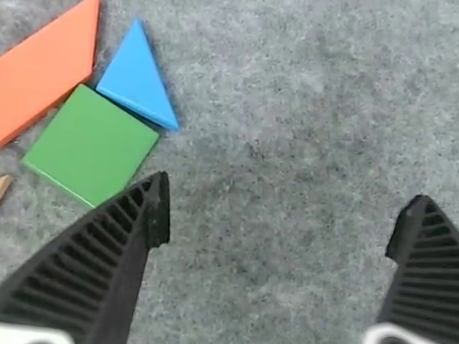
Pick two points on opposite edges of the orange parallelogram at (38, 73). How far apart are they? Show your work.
Physical size ≈ 2.7 cm
Endpoints: (17, 45), (61, 102)
Size in the image = √((61 − 17)² + (102 − 45)²) = 72 px
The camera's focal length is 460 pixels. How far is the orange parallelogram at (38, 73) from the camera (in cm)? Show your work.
Distance = focal length × physical size / size in the image = 460 × 2.7 / 72 = 17.2 cm
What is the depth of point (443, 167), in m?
0.19
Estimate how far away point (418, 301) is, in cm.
8.6
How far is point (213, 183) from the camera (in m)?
0.18
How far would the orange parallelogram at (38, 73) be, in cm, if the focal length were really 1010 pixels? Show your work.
Distance = focal length × physical size / size in the image = 1010 × 2.7 / 72 = 37.9 cm
